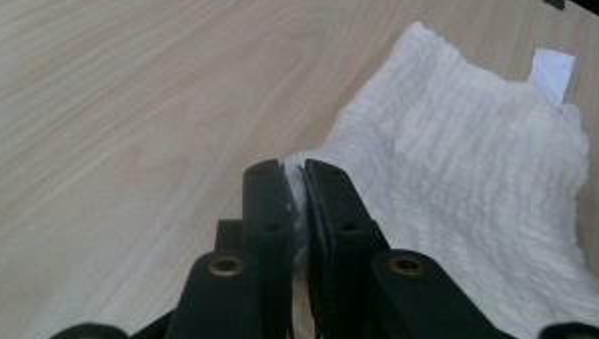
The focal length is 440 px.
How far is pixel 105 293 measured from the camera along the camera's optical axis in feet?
0.499

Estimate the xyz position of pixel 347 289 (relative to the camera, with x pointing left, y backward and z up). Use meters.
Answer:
(-0.008, -0.079, -0.021)

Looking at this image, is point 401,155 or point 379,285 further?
point 401,155

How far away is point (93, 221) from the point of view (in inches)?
6.53

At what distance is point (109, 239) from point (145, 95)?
0.081m

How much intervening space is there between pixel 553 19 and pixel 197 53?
359 mm

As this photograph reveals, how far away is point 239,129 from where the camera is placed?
0.724 feet

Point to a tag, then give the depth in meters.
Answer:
[551, 75], 0.365 meters

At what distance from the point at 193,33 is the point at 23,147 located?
120 millimetres

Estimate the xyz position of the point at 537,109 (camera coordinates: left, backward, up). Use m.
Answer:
(-0.150, -0.293, 0.038)

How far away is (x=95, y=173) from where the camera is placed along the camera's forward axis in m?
0.178

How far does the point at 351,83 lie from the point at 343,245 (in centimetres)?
21.0

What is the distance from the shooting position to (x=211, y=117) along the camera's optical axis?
0.219 m

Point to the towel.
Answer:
(467, 169)

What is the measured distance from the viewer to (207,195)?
0.629 ft

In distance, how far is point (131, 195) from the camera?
178 millimetres

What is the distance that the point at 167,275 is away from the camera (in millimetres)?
164

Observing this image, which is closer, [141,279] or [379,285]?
[379,285]

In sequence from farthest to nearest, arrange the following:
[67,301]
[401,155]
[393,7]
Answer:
1. [393,7]
2. [401,155]
3. [67,301]
